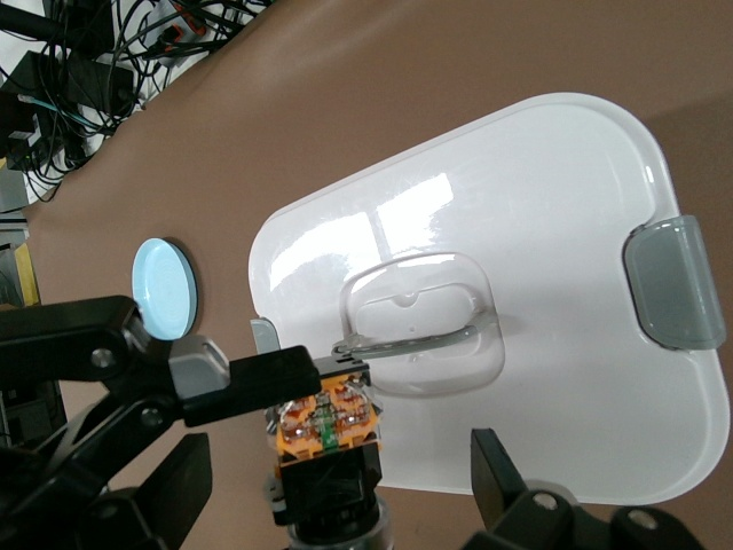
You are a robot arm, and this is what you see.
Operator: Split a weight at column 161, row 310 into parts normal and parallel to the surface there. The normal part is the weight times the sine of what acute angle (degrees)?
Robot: 90°
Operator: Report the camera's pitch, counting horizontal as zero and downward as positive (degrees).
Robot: 54°
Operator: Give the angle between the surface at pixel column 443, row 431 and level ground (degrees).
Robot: 0°
